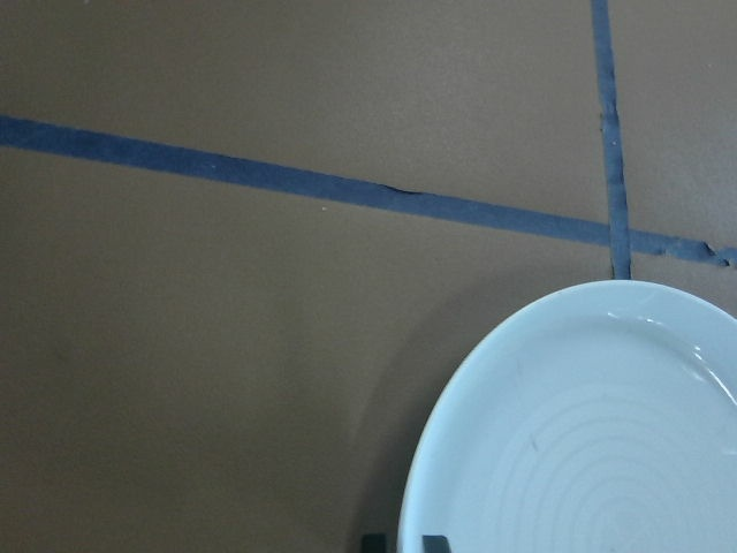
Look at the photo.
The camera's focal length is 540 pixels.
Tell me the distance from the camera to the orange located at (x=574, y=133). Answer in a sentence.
I can't spot any orange.
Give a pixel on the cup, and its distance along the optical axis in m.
I can't see the cup here.
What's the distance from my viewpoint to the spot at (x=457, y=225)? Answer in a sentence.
The spot at (x=457, y=225) lies at roughly 0.20 m from the camera.
